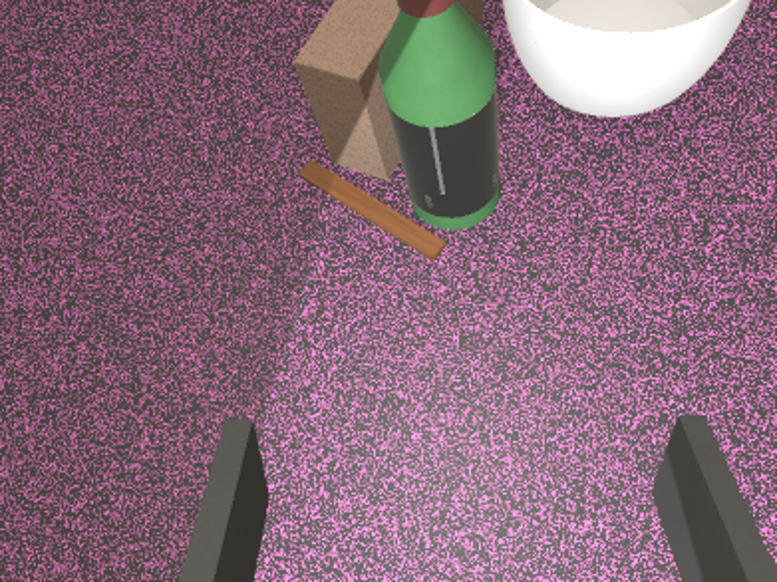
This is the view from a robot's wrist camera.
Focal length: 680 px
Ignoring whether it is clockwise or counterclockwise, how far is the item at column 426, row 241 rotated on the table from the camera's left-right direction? 40°.
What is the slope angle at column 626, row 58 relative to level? 88°.
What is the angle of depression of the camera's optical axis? 61°.
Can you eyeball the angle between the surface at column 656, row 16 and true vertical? 90°.
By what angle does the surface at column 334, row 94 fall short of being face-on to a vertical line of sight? 90°.
